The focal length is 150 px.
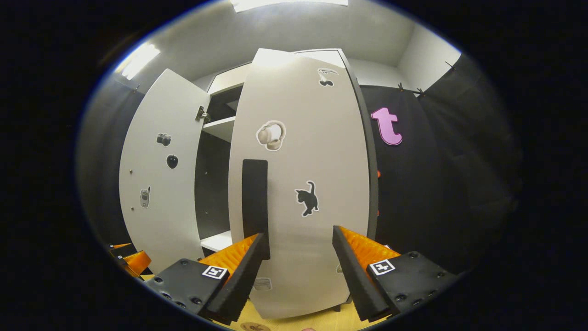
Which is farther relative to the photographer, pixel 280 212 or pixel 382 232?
pixel 382 232

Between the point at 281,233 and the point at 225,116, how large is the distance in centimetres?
55.7

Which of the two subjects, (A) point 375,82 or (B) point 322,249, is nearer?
(B) point 322,249

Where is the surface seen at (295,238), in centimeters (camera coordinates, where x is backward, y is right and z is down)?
(-24.8, 0.1, 14.8)

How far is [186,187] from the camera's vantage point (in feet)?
1.163

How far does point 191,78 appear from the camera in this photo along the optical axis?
1.488 meters

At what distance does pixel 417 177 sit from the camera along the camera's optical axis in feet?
2.052

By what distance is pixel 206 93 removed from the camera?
0.400 meters

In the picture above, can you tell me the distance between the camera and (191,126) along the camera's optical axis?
363 mm

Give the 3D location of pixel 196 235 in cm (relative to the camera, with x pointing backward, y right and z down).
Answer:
(-35.8, -32.7, 24.9)

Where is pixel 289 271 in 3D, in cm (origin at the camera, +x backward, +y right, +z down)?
(-23.7, -1.2, 24.6)

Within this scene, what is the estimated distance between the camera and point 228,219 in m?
0.567

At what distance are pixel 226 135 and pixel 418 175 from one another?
100.8 centimetres

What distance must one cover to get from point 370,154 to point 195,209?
0.524m

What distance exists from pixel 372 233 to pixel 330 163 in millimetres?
176

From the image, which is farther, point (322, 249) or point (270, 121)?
point (270, 121)

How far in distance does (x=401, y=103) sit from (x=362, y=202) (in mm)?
969

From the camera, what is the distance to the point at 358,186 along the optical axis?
25.0 cm

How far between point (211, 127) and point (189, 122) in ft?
0.267

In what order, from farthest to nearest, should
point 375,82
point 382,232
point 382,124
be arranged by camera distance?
point 375,82 > point 382,124 > point 382,232

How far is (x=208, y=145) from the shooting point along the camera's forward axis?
467 mm

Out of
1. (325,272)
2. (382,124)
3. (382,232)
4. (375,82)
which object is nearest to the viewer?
(325,272)

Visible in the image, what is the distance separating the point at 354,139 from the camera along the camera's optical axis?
265 mm
